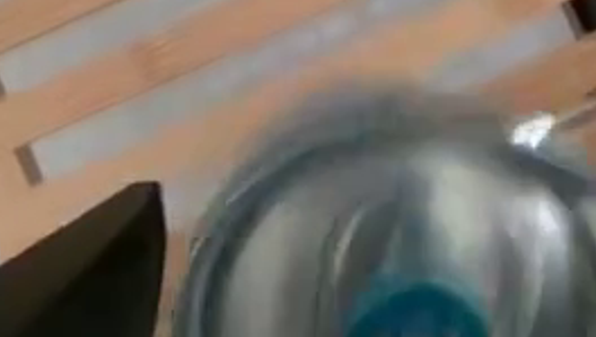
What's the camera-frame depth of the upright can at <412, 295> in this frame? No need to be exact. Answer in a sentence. The upright can at <412, 295> sits about 8cm away.
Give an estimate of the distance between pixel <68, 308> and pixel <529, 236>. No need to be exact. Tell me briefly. roughly 5cm
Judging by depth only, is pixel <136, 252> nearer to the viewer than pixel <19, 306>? nope
